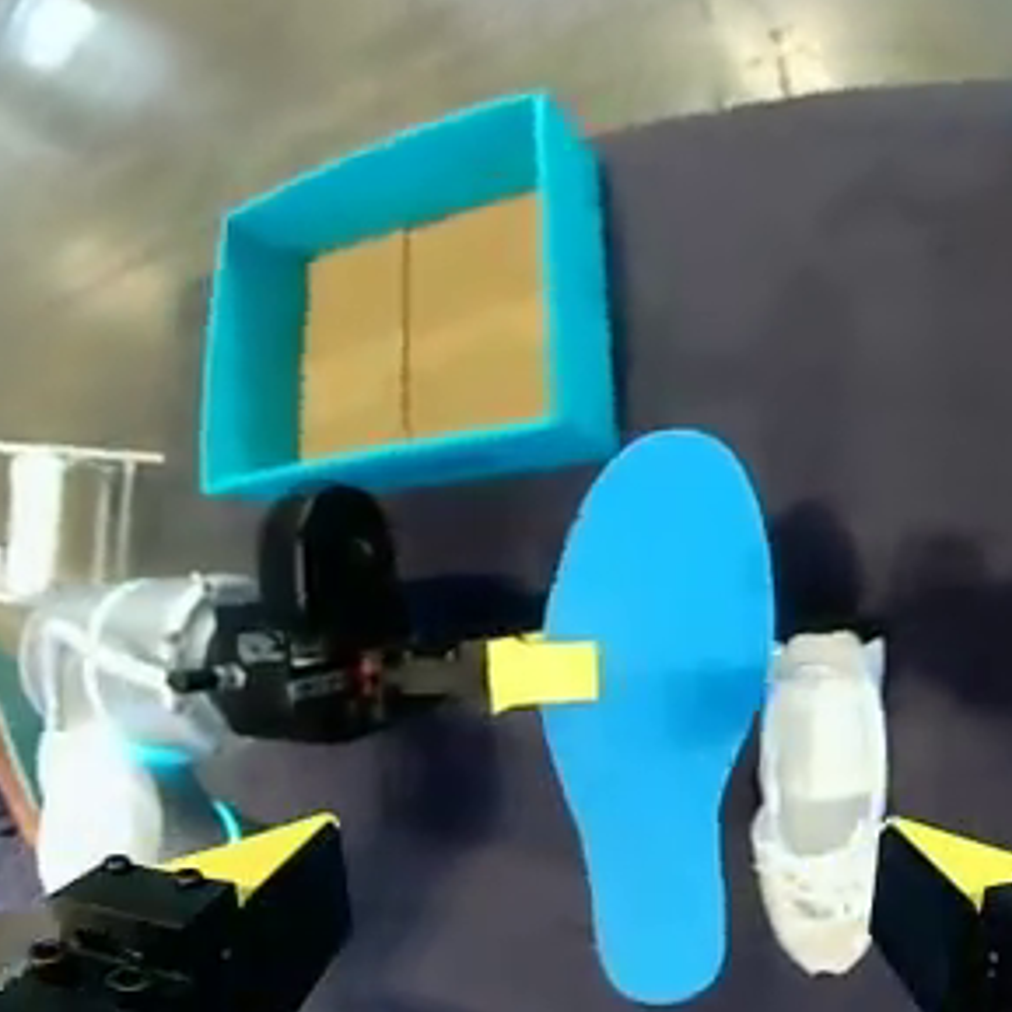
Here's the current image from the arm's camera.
Prompt: With respect to the thin blue insole, where is the white shoe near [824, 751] in depth from the camera: farther or closer?
Response: Farther.

Prompt: Getting the thin blue insole to the white shoe means moving it which way on screen, right or left?
Response: Right.

Prompt: In the wrist camera image, which vertical direction is the white shoe from the thin blue insole? Reply with down or up.
Response: Down.

Prompt: Considering the gripper fingers open to 0.2 metres, is the thin blue insole too wide to fit between them?
Response: No.

